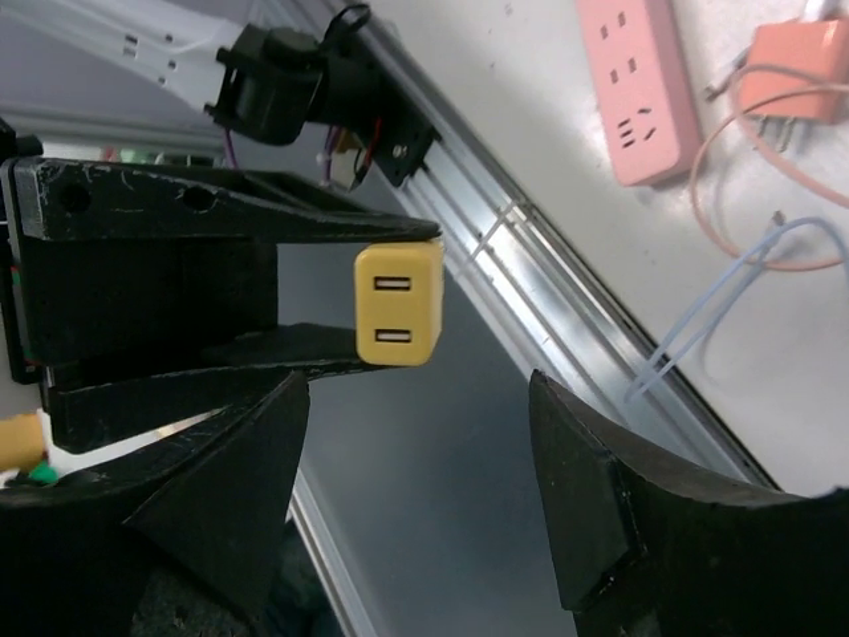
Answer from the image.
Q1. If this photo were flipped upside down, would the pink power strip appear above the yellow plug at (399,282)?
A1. No.

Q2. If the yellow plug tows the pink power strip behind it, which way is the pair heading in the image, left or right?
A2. Left.

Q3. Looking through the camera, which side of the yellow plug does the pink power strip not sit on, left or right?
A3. Left.

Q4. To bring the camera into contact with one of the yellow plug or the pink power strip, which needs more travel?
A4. The pink power strip.

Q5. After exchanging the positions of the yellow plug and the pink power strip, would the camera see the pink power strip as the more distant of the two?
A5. No.

